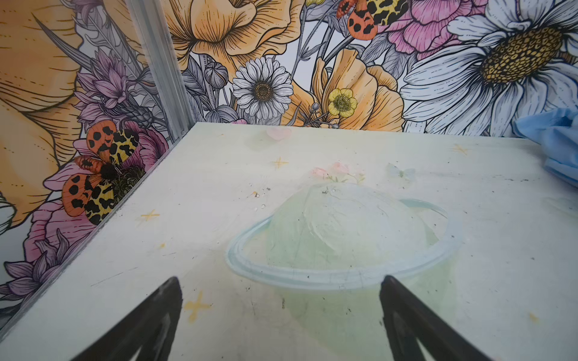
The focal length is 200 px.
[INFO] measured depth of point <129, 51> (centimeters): 33.9
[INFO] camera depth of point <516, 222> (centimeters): 25.0
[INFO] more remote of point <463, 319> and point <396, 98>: point <396, 98>
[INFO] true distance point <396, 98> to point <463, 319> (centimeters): 35.1
